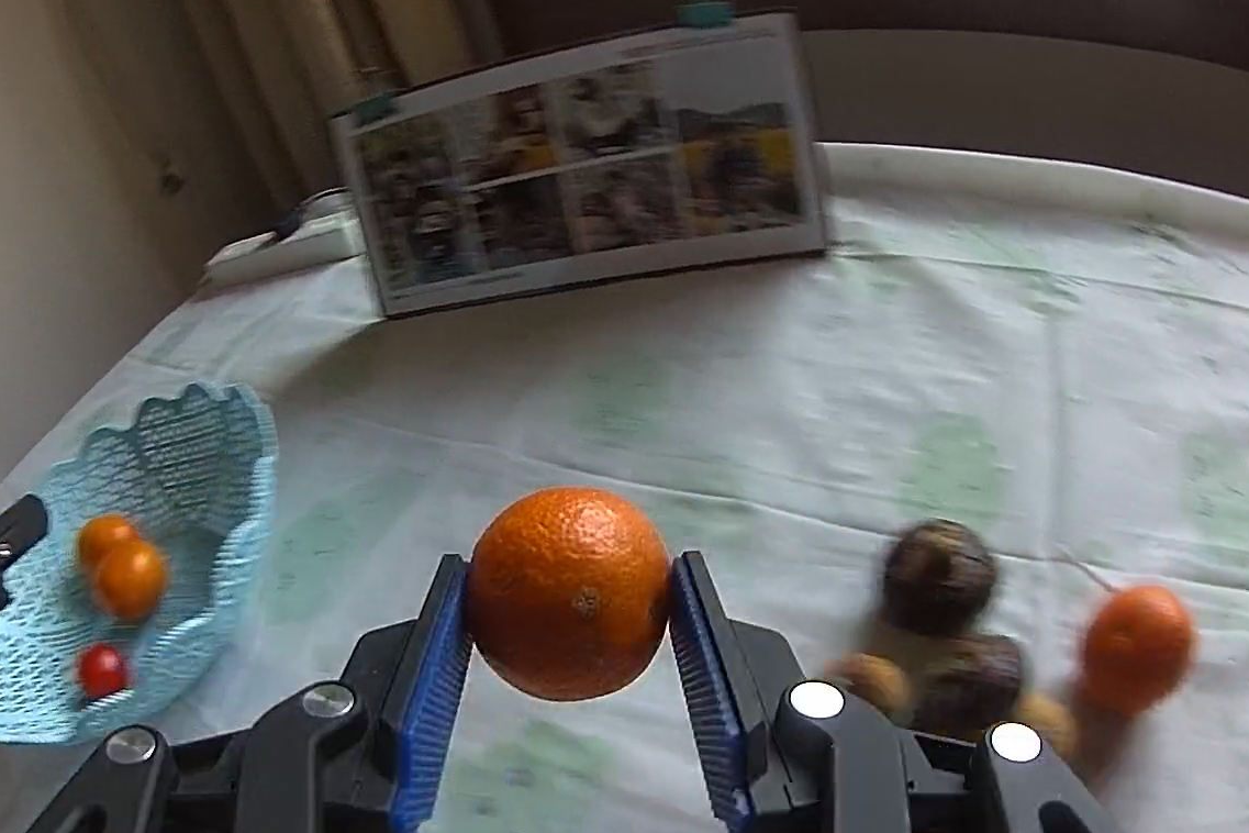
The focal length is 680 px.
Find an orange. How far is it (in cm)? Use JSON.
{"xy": [568, 575], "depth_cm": 10.8}
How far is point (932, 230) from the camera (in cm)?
35.5
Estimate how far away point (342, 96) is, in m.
0.766
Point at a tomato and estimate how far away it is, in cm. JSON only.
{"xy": [104, 674], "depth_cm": 23.2}
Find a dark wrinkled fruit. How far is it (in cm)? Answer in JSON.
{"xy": [940, 575], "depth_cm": 17.8}
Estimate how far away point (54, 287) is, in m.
0.699
